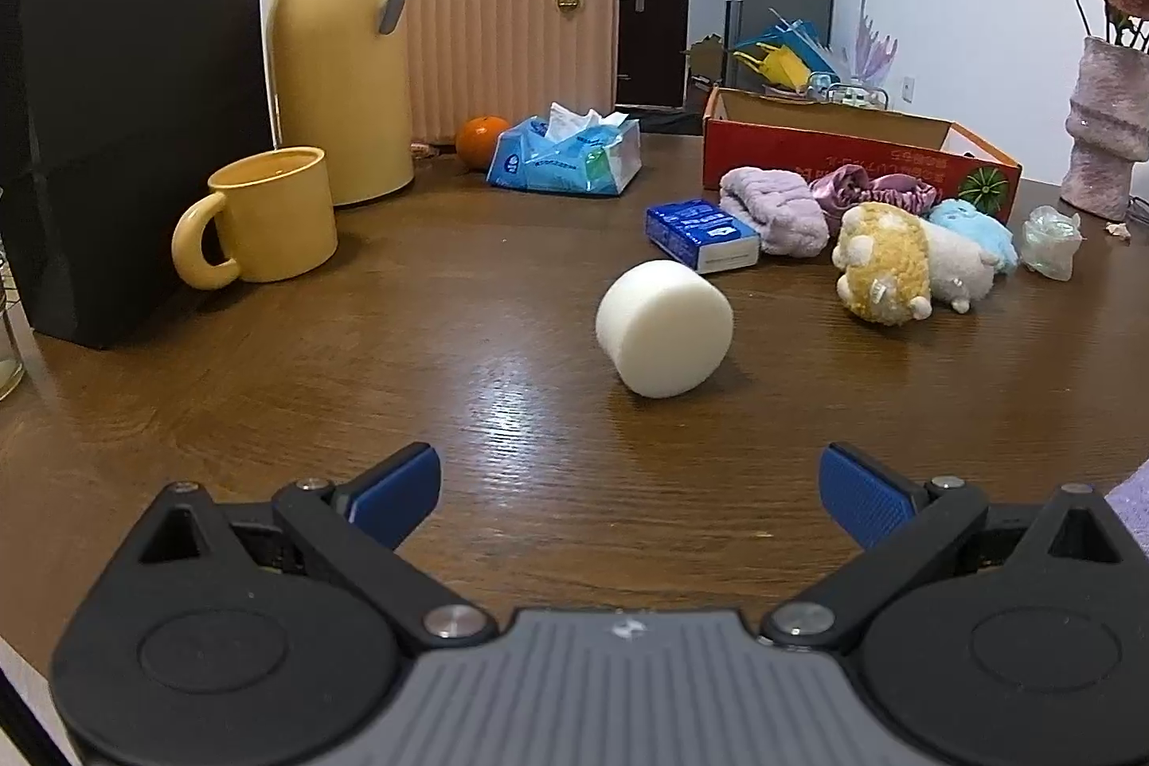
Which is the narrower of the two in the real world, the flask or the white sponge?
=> the white sponge
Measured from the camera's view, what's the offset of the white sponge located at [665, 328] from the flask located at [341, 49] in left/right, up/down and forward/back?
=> right by 26.8cm, then down by 23.1cm, then back by 17.7cm
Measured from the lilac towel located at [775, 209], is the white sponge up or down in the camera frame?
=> down
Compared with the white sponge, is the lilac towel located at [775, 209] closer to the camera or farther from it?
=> farther
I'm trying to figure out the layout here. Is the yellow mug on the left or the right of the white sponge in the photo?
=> left
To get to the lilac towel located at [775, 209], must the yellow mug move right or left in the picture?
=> right
